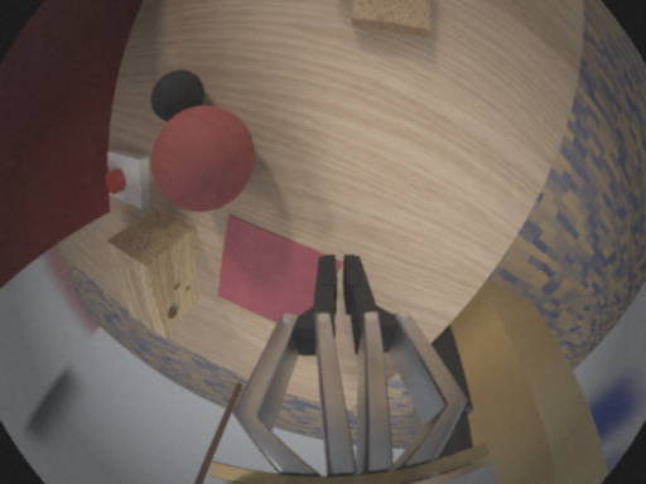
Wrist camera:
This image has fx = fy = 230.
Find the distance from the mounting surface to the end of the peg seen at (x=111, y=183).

1.2 cm

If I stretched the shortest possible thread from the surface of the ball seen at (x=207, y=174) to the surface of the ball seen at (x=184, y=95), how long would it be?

0.6 cm

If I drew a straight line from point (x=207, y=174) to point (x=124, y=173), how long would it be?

15.6 cm

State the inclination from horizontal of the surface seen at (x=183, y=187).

23 deg

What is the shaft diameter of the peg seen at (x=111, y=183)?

2.5 cm

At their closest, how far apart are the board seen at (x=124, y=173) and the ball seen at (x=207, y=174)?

6.5 cm

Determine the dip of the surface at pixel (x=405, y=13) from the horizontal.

0 deg

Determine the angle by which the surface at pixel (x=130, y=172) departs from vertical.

88 deg

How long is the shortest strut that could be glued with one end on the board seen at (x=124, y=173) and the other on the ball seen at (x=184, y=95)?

5.7 cm

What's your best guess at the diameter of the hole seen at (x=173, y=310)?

1.9 cm

